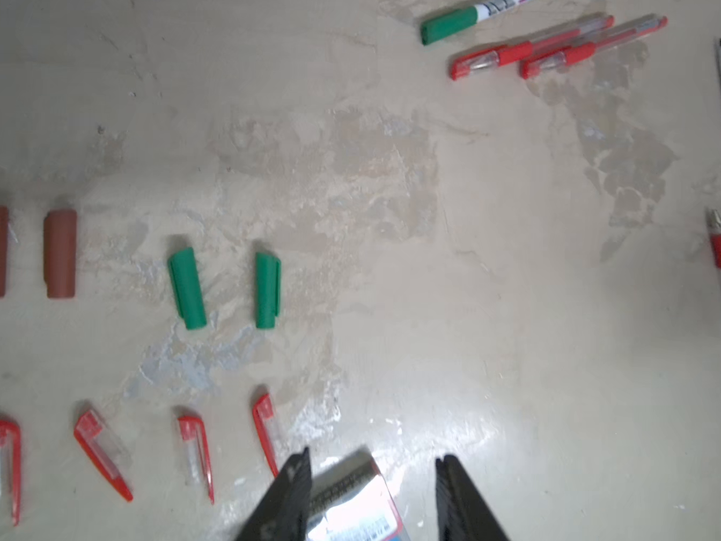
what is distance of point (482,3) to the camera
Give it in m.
0.243 m
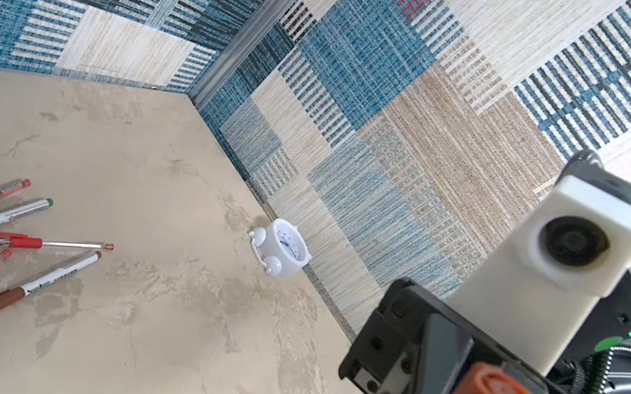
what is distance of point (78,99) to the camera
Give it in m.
0.587 m
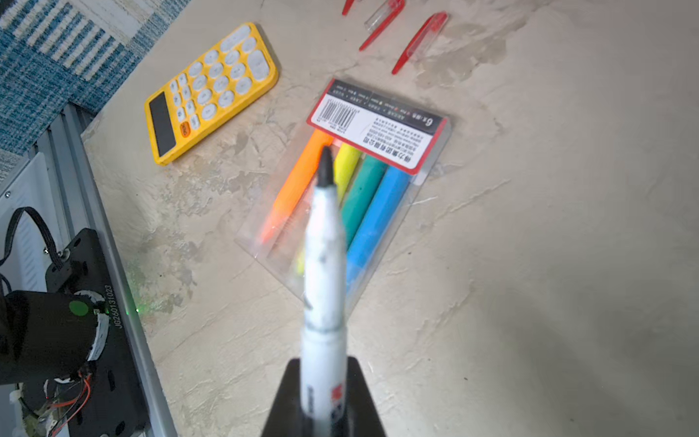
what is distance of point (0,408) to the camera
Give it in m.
0.310 m
